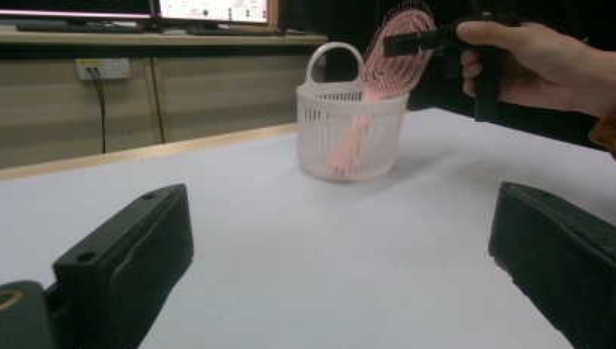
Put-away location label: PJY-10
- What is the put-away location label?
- PJY-10
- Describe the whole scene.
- A white tabletop fills most of the view, with a white slotted basket and a pink hairbrush on its far side. A hand at the right holds a black gripper by the brush, and two dark gripper jaws frame the foreground. Behind the table are a beige panel with a wall socket and the lower parts of some lit screens.
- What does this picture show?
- A hand-held gripper is holding a pink hairbrush at a white plastic basket on a white tabletop.
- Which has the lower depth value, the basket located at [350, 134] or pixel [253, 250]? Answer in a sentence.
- Pixel [253, 250] is closest.
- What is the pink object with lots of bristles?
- A hairbrush
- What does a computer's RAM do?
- It temporarily holds the data and programs the computer is currently using.
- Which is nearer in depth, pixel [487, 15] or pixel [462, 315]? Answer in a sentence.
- Pixel [462, 315] is nearer.
